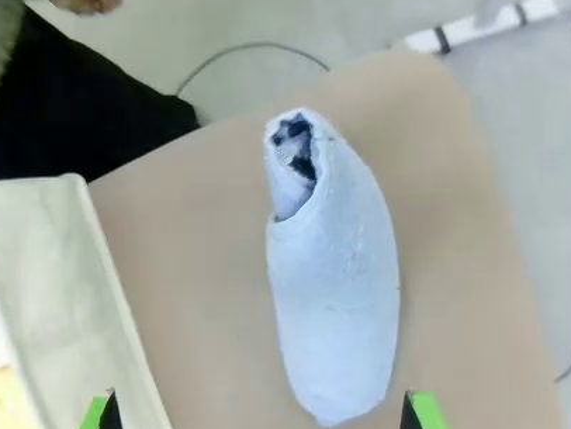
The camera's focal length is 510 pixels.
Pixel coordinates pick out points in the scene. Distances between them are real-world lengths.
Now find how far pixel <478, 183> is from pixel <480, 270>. 2.5 in
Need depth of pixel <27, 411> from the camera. 14.5 in
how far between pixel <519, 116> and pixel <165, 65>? 37.8 in
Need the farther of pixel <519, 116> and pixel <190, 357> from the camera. Pixel <519, 116>
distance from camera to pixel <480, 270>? 14.2 in
